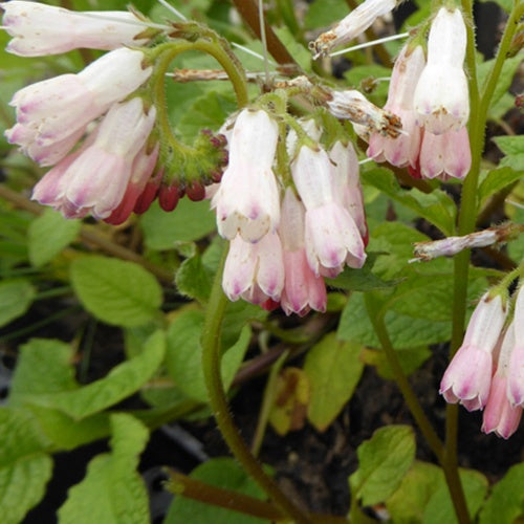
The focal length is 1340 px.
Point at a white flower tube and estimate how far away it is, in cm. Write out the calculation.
Pixel: (249, 179)
Edge pixels: (243, 238), (257, 111)
Size in pixels = √((257 − 243)² + (238 − 111)²) = 128 px
True size ≈ 1.3 cm
Depth = focal length × true size ÷ size in pixels = 1340 × 1.3 ÷ 128 = 13.6 cm
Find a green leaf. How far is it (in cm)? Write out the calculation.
Pixel: (108, 384)
Edge pixels: (34, 404), (165, 350)
Size in pixels = √((165 − 34)² + (404 − 350)²) = 142 px
True size ≈ 2.3 cm
Depth = focal length × true size ÷ size in pixels = 1340 × 2.3 ÷ 142 = 21.7 cm
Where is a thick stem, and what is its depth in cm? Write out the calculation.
Pixel: (401, 376)
Edge pixels: (364, 295), (441, 460)
Size in pixels = √((441 − 364)² + (460 − 295)²) = 182 px
True size ≈ 2.6 cm
Depth = focal length × true size ÷ size in pixels = 1340 × 2.6 ÷ 182 = 19.1 cm
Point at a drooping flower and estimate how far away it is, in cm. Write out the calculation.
Pixel: (72, 104)
Edge pixels: (11, 143), (143, 56)
Size in pixels = √((143 − 11)² + (143 − 56)²) = 158 px
True size ≈ 1.7 cm
Depth = focal length × true size ÷ size in pixels = 1340 × 1.7 ÷ 158 = 14.4 cm
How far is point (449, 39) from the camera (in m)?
0.14
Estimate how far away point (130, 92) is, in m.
0.15
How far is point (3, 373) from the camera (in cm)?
28.0
